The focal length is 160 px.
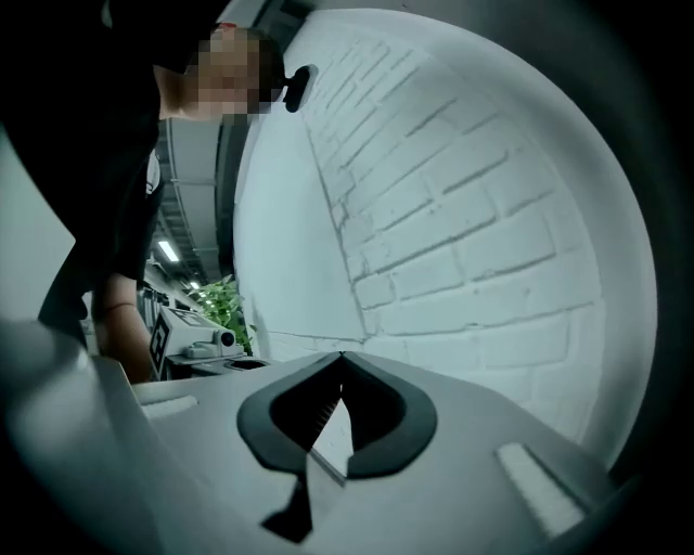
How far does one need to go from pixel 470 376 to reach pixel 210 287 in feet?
4.975

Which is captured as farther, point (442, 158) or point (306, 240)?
point (306, 240)

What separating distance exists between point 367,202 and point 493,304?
0.883 ft

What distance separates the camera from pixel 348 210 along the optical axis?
344 mm

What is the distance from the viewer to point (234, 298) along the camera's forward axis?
1.103 meters

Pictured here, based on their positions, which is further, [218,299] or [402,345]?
[218,299]

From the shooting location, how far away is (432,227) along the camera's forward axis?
216mm

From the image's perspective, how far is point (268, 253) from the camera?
0.793m

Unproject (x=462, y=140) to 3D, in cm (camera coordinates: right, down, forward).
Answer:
(15.3, -18.2, 15.5)

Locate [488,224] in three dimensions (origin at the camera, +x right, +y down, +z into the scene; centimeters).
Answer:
(17.1, -6.3, 15.9)

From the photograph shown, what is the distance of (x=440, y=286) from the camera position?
0.219m

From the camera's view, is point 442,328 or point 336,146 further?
point 336,146

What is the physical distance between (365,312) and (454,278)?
190 millimetres

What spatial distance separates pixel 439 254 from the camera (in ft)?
0.702

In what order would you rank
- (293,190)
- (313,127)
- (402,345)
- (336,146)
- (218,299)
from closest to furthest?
(402,345) → (336,146) → (313,127) → (293,190) → (218,299)

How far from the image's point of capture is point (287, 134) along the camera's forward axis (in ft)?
1.849

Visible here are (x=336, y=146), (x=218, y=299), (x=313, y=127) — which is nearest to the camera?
(x=336, y=146)

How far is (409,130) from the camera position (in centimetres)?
20.7

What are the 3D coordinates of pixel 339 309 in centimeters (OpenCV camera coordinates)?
(-2.1, 8.4, 40.6)

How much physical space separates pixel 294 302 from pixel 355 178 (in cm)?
48.5

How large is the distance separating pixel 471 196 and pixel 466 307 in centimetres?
14.6

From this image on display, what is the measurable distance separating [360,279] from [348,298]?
0.063 meters

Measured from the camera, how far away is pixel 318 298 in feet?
1.567
